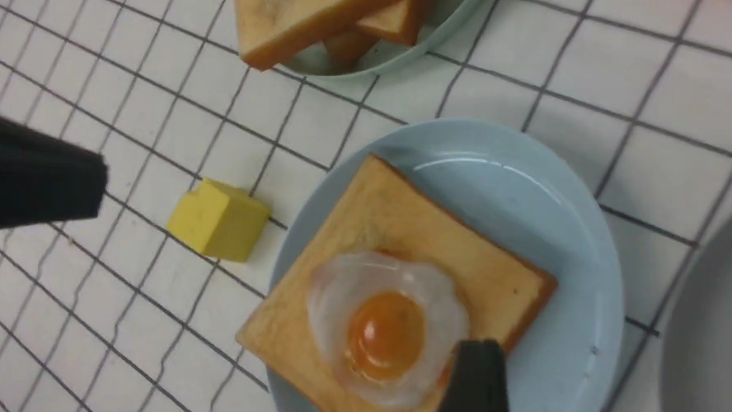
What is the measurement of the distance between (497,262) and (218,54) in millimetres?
258

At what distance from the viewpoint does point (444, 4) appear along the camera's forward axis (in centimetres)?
38.0

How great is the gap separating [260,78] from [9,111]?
27.4cm

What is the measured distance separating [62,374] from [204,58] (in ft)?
0.75

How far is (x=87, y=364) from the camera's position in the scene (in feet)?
1.64

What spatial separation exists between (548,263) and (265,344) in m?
0.14

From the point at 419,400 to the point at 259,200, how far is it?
0.17 m

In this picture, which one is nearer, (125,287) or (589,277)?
(589,277)

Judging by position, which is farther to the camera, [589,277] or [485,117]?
[485,117]

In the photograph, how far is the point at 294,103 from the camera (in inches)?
17.48

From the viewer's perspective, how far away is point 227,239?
422 millimetres

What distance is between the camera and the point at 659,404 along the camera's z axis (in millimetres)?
282

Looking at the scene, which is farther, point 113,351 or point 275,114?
point 113,351

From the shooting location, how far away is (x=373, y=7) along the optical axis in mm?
367

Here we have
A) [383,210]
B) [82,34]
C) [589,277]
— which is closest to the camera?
[589,277]

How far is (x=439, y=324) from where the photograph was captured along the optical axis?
1.075ft

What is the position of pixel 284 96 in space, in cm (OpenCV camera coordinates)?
(-4.8, -6.5, 44.9)

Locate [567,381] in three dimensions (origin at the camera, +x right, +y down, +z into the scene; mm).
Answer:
(87, 76, 318)

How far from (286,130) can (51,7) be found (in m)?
0.30

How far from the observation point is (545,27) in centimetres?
35.7

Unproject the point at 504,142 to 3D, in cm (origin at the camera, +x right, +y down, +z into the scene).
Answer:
(6.5, -3.0, 34.8)

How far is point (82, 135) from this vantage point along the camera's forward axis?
560mm

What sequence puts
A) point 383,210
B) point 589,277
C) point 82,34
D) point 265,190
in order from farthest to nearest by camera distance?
1. point 82,34
2. point 265,190
3. point 383,210
4. point 589,277
